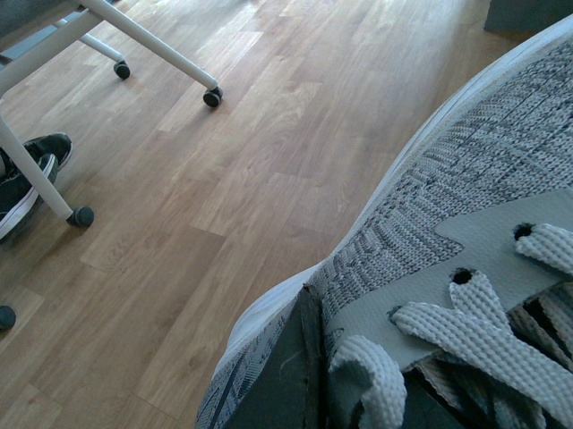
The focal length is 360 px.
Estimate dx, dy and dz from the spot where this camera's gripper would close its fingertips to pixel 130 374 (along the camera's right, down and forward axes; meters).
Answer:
(-0.282, 0.251, 0.519)

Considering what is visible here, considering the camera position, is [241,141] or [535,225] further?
[241,141]

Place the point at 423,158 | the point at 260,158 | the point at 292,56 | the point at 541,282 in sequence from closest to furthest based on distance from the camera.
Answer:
the point at 541,282, the point at 423,158, the point at 260,158, the point at 292,56

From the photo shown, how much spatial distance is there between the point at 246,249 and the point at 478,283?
2.128ft

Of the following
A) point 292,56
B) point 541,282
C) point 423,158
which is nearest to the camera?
point 541,282

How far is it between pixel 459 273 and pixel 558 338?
0.070 ft

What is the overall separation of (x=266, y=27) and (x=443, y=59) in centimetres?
62.9

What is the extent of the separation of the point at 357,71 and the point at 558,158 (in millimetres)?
972

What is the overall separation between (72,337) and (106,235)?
0.782 feet

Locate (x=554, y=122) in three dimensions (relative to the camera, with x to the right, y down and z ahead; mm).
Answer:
(61, -22, 80)

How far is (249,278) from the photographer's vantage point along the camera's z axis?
666 mm

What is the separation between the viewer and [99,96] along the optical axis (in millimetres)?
1232

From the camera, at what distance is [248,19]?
51.19 inches

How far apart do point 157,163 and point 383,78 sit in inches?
24.76

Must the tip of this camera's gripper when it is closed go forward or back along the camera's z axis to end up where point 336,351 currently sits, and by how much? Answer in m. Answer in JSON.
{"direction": "back", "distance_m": 0.031}

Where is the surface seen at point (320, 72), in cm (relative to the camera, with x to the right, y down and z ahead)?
(9.5, -41.1, 99.5)

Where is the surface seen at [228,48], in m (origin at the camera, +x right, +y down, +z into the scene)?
(-0.194, -0.579, 1.202)

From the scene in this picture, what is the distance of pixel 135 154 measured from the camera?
38.80 inches

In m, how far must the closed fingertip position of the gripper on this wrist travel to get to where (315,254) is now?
0.56

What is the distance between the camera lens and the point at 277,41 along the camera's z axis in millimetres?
1155

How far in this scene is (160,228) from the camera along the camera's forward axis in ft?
2.63

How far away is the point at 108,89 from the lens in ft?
4.08

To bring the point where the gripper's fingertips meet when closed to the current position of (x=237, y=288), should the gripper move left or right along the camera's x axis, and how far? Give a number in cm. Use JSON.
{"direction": "left", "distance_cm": 9.8}

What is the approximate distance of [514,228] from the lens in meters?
0.07

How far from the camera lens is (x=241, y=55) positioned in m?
1.16

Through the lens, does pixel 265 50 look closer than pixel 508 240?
No

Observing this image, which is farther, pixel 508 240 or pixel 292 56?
pixel 292 56
